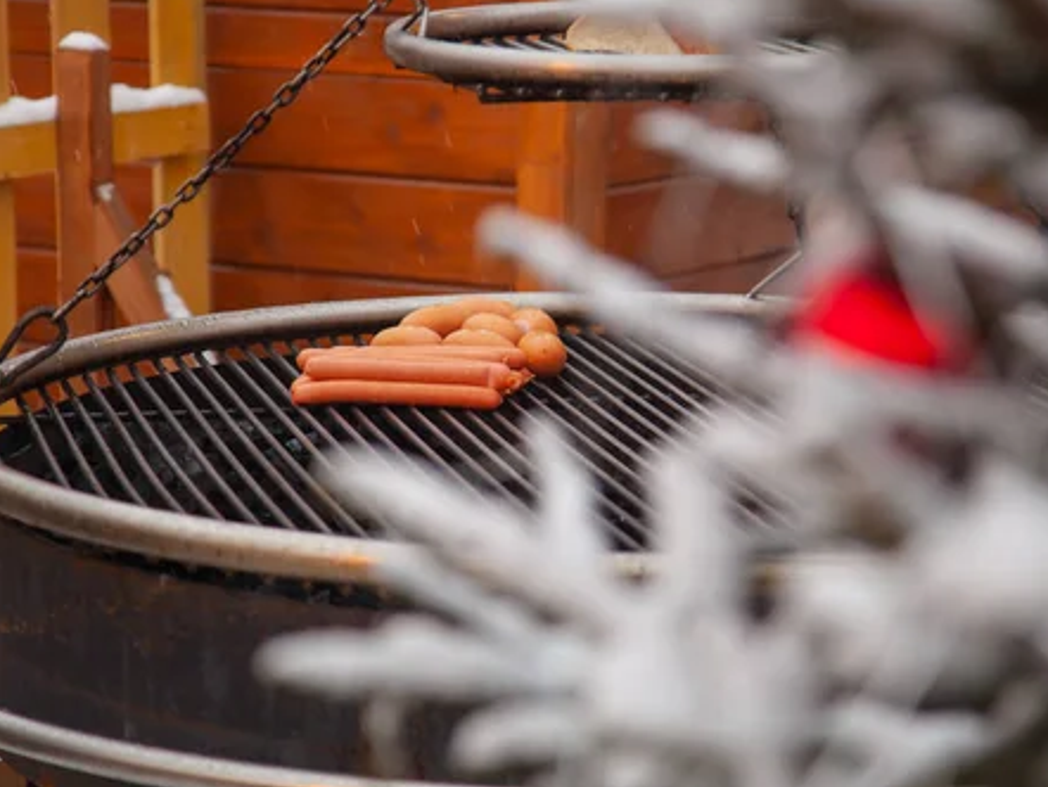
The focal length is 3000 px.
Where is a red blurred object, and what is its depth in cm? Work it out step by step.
Pixel: (878, 325)
Edge pixels: (802, 304), (970, 354)
Size in the image = √((970 - 802)² + (354 - 304)²) = 175 px
True size ≈ 7.4 cm
Depth = focal length × true size / size in the image = 3000 × 7.4 / 175 = 126.9 cm
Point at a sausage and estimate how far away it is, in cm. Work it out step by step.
Pixel: (418, 352)
Edge pixels: (299, 354), (525, 354)
Size in the image = 525 - 299 = 226 px
True size ≈ 17.9 cm
Depth = focal length × true size / size in the image = 3000 × 17.9 / 226 = 237.6 cm
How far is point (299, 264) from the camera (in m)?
3.519
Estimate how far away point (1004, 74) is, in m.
1.224
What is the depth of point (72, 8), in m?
3.255
